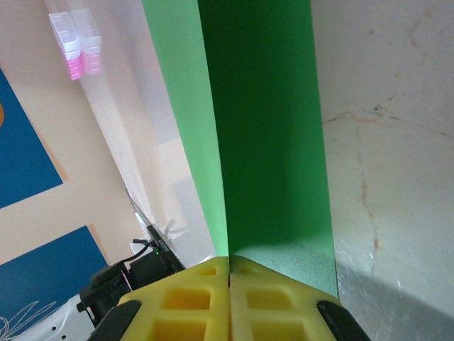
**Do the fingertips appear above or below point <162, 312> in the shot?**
above

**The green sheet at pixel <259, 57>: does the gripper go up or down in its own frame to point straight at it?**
up

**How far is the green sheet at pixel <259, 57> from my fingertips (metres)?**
0.067

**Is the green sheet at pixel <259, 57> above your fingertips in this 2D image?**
yes

